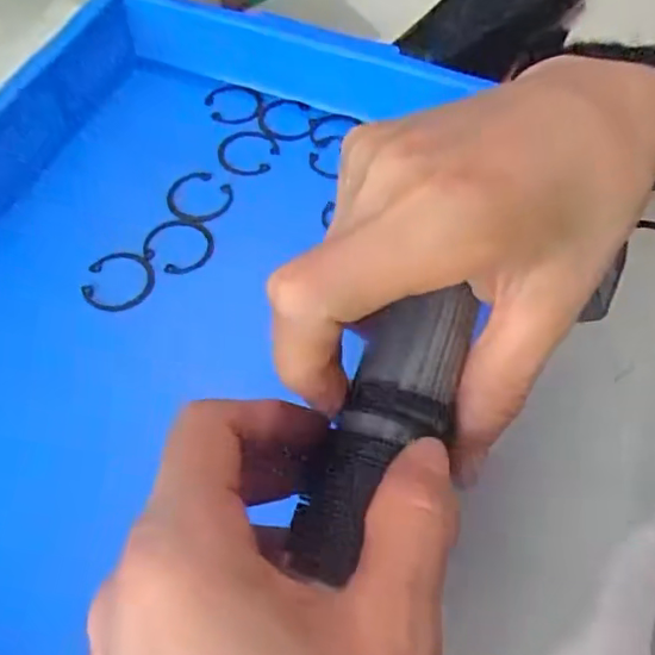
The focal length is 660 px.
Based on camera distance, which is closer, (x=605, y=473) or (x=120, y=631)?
(x=120, y=631)

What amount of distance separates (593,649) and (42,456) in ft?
0.946

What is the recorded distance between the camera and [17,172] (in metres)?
0.387

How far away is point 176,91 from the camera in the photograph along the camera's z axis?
429 millimetres

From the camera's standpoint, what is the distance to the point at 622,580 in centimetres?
27.4

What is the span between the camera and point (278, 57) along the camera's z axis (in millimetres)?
404

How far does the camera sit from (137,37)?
42.3 cm

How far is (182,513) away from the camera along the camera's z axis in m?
0.137

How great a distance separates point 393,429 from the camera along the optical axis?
0.182 metres

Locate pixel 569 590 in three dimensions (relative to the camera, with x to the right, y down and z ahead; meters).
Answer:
(0.100, 0.109, 0.275)

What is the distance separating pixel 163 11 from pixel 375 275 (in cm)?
32.9

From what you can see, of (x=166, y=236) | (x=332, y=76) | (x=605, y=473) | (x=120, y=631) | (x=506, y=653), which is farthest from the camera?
(x=332, y=76)

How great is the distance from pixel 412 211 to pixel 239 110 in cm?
29.2

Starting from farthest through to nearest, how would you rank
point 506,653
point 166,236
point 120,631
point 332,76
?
point 332,76, point 166,236, point 506,653, point 120,631

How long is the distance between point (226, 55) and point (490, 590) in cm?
33.7

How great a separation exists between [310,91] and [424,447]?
30.1 centimetres

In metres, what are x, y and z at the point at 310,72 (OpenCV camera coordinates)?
(-0.010, -0.155, 0.403)

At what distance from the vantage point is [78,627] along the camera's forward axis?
0.326 meters

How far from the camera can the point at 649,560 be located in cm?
27.6

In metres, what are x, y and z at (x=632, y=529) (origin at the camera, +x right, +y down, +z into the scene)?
(0.130, 0.086, 0.283)

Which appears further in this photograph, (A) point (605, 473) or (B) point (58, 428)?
(B) point (58, 428)

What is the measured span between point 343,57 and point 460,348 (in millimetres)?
258
